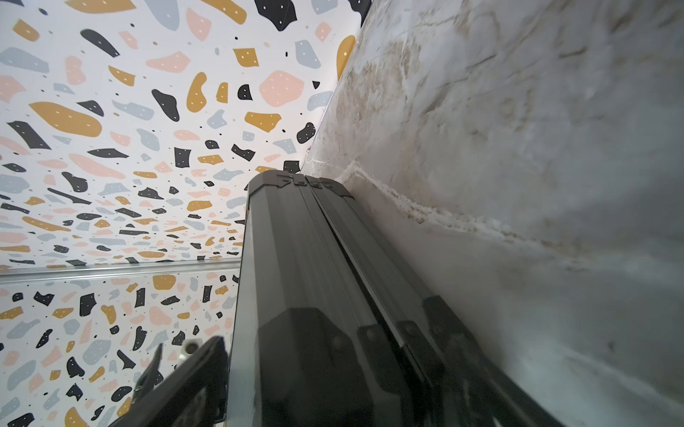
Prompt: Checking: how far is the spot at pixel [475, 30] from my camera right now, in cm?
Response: Approx. 13.0 cm

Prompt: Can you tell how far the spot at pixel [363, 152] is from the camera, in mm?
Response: Approx. 235 mm

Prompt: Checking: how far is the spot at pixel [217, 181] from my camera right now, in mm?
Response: Approx. 502 mm

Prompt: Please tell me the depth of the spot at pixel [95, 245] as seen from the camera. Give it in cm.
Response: Approx. 63.5 cm

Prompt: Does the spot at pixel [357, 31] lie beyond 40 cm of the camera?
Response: No

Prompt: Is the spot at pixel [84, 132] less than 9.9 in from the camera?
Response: No

